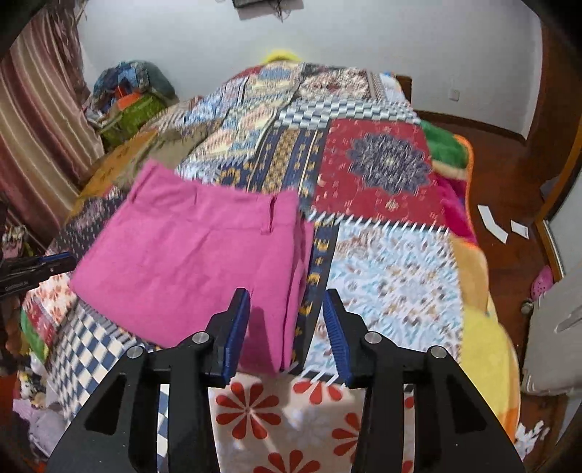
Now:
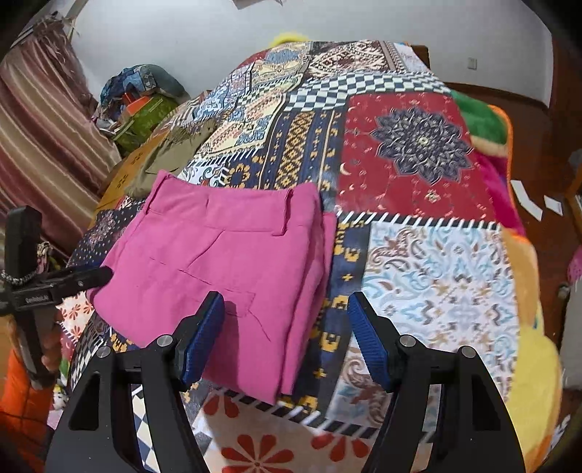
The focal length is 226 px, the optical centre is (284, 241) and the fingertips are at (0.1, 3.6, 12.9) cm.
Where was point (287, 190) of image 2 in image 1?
[274, 195]
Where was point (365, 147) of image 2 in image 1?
[340, 163]
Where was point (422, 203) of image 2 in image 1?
[382, 209]
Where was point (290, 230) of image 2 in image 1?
[277, 229]
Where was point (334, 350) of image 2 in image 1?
[308, 313]
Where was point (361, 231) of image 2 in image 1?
[331, 228]
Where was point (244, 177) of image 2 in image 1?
[235, 180]
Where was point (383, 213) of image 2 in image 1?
[350, 215]
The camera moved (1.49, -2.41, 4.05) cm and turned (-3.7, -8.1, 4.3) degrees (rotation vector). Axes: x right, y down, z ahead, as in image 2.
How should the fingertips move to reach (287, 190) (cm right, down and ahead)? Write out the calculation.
Same point in image 1: (274, 195)
Lens distortion: small
With the camera's turn undone = (274, 195) rotated by (3.7, 8.1, -4.3) degrees = (302, 179)
Parallax in x = 302 - 287 = 15 px
Pixels from centre = 302 - 284 = 18 px
Depth = (focal length · move right - pixels from centre · move ahead) / parallax = (226 · 1.49 - 18 · 4.05) / 15 = (336.74 - 72.9) / 15 = 263.84 / 15 = 17.6 cm
Right of the camera = (x - centre x) · depth / focal length = (287 - 284) · 17.6 / 226 = 0.2 cm
Down from the camera = (y - centre y) · depth / focal length = (190 - 241) · 17.6 / 226 = -4.0 cm
From the fingertips = (right, down, depth) - fingertips = (0.2, -4.0, 17.6) - (0.1, 3.6, 12.9) = (0.1, -7.6, 4.7) cm
If I closed now, would that point be between the fingertips? no
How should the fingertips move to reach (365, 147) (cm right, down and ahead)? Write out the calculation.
Same point in image 1: (340, 163)
Lens distortion: too large to triangulate
Depth ≈ 20.9 cm
Right of the camera ≈ 8.4 cm
Down from the camera ≈ -9.8 cm
From the fingertips = (right, down, depth) - fingertips = (8.4, -9.8, 20.9) - (0.1, 3.6, 12.9) = (8.3, -13.4, 8.0) cm
If I closed now, would that point be between the fingertips? no
